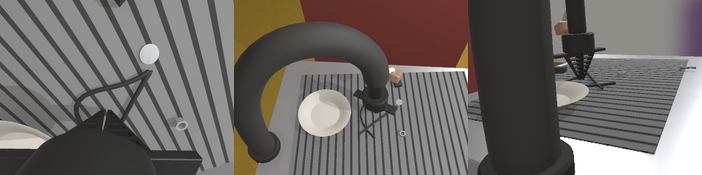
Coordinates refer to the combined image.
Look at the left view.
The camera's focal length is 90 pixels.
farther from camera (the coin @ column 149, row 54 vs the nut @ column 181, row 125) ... nut
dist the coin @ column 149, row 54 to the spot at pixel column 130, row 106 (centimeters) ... 7
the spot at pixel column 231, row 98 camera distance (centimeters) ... 12
